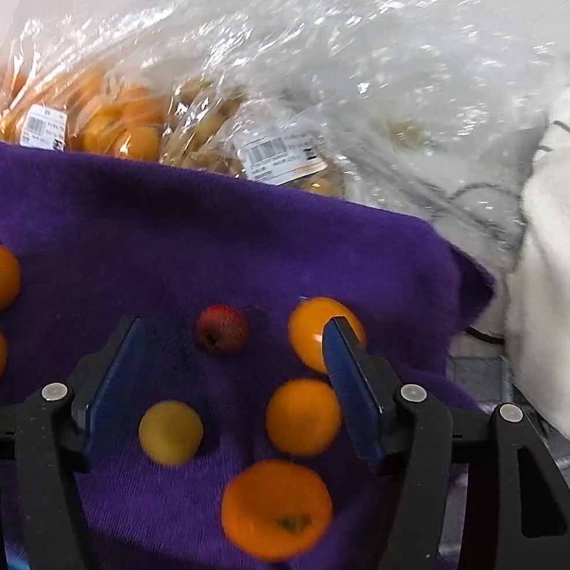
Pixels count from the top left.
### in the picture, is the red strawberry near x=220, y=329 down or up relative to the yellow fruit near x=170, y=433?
up

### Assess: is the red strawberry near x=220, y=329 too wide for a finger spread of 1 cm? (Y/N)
Y

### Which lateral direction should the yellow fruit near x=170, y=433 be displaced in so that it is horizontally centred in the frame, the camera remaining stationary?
right

